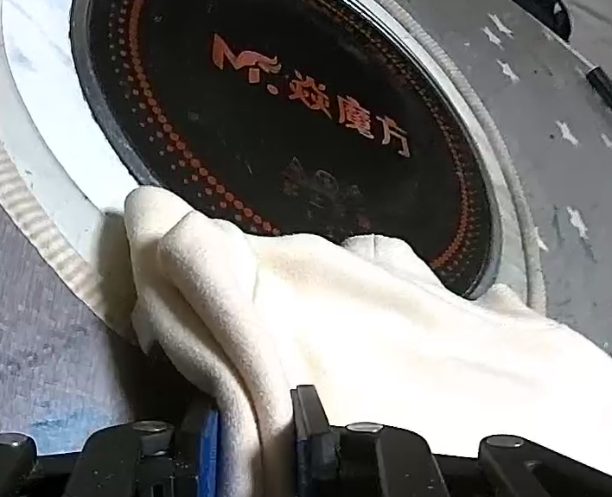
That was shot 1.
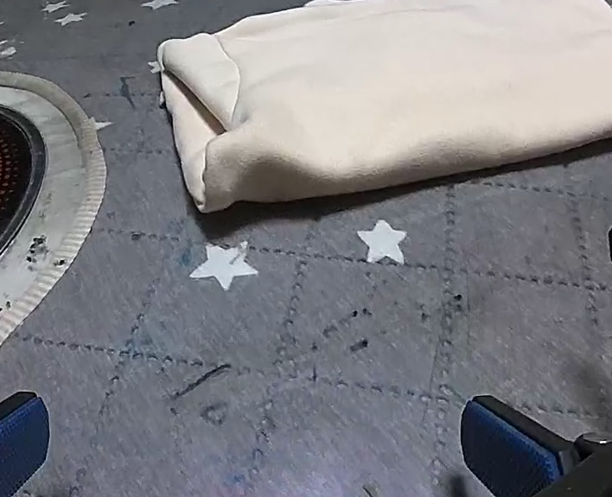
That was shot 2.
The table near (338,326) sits 20.9 centimetres from the camera.
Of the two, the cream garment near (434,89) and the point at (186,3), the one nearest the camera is the cream garment near (434,89).
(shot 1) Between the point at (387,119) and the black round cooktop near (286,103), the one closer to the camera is the black round cooktop near (286,103).
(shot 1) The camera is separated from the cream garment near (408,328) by 21.1 centimetres.
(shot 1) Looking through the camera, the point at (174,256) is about 15.8 centimetres away.
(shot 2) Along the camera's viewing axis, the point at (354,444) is 17.5 centimetres out.
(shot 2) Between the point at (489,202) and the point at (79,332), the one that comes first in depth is the point at (79,332).
